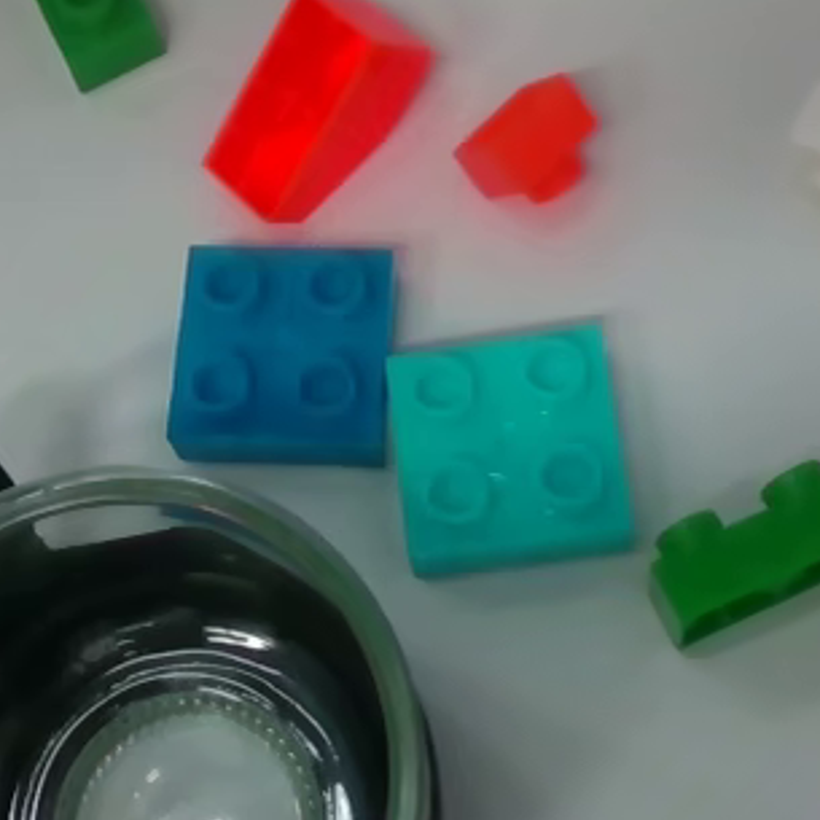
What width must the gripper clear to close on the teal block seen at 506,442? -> Roughly 31 millimeters.
